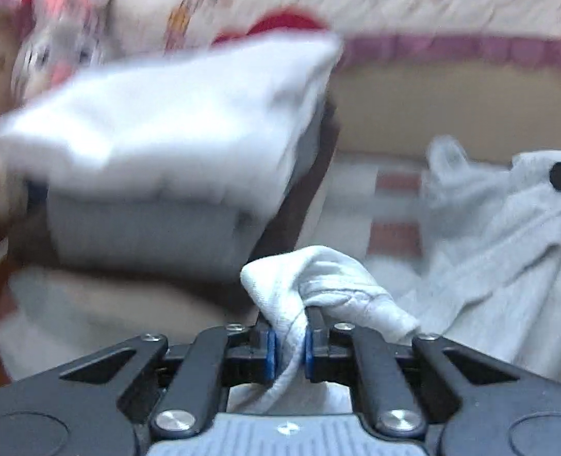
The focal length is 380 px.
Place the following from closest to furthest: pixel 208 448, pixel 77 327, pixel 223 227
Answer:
pixel 208 448, pixel 223 227, pixel 77 327

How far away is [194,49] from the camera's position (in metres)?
0.511

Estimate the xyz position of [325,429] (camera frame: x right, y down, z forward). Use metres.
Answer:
(0.008, 0.036, 0.063)

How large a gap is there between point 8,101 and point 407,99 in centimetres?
64.3

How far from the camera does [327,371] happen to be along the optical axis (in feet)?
0.334

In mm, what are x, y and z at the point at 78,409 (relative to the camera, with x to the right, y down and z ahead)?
(-40, 35, 62)

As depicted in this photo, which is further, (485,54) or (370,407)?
(485,54)

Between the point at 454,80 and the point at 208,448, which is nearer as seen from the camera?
the point at 208,448

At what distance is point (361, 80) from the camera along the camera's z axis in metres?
0.502

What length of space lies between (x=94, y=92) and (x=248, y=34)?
28.8 cm

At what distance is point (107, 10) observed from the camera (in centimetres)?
49.7

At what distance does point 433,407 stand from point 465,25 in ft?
1.684

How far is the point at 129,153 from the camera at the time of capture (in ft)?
0.706

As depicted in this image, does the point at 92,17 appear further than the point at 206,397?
Yes

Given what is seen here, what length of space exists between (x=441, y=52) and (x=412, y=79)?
5.8cm

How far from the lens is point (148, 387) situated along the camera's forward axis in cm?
8.0

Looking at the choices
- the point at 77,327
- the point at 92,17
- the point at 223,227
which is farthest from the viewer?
the point at 92,17

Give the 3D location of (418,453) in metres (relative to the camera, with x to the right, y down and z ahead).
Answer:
(0.023, 0.038, 0.054)

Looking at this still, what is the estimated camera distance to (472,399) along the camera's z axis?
6.4 cm

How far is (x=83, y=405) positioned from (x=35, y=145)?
0.228 meters

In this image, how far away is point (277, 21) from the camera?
46.9 cm

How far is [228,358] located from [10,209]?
508 mm

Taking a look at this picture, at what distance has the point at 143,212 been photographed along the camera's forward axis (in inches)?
9.11
